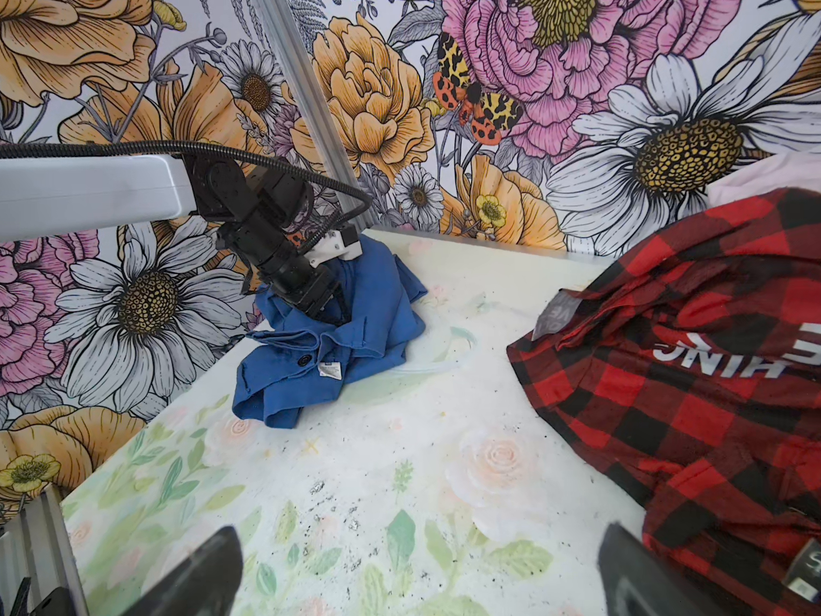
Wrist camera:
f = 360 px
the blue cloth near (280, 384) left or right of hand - left
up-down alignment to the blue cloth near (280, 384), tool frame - down 17.7 cm
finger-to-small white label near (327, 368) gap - 42.3 cm
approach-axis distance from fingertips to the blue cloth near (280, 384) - 33.7 cm
